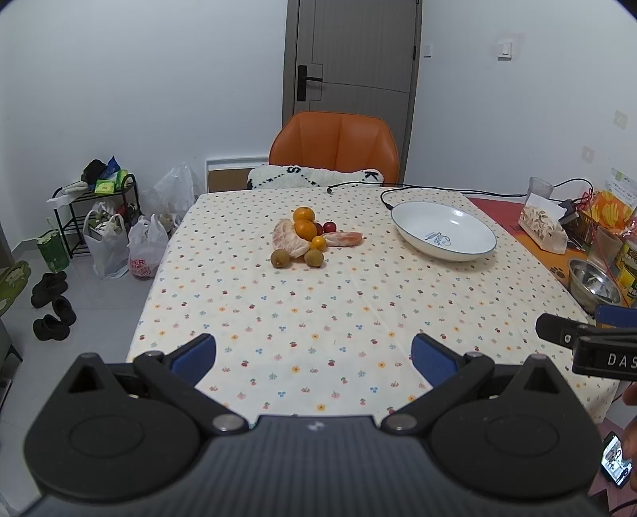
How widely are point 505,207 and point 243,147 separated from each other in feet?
5.00

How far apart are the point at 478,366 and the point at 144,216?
1.88 m

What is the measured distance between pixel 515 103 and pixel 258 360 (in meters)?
1.36

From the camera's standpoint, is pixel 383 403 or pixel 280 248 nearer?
pixel 383 403

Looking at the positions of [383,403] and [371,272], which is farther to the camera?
[371,272]

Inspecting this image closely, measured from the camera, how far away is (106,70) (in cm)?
119.6

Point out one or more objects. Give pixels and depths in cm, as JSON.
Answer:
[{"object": "plastic bag", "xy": [145, 251], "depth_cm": 139.3}, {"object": "white cushion", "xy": [315, 177], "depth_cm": 98.7}]

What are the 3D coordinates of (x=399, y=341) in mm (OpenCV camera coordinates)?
(94, 85, 317)

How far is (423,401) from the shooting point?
6.7cm

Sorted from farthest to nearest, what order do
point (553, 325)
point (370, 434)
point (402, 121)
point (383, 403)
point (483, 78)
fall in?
point (402, 121) > point (483, 78) > point (383, 403) > point (553, 325) > point (370, 434)

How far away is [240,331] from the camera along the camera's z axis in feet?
1.04

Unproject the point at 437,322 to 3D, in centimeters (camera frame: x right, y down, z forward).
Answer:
(15.2, 7.1, 34.3)

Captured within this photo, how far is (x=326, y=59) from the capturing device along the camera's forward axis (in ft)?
4.86

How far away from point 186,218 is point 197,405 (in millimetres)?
547

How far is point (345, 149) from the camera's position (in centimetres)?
105.1

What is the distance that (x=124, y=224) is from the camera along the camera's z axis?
59.85 inches

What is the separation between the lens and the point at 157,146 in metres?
1.58

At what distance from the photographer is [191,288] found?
0.37 m
